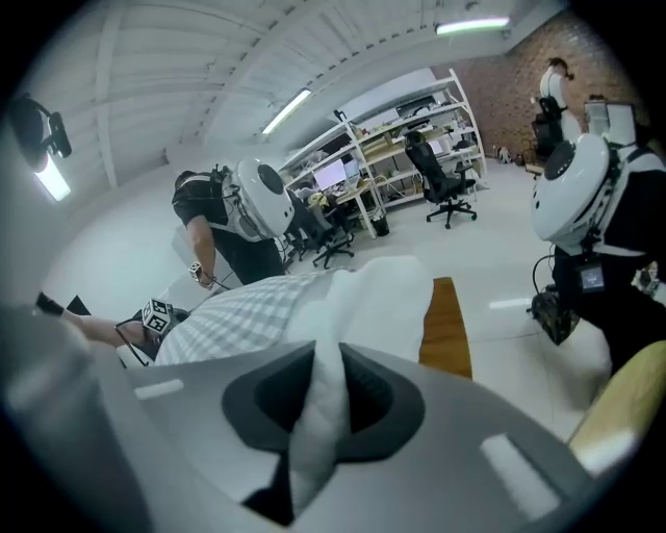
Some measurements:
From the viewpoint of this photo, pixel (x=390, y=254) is 184 cm away.
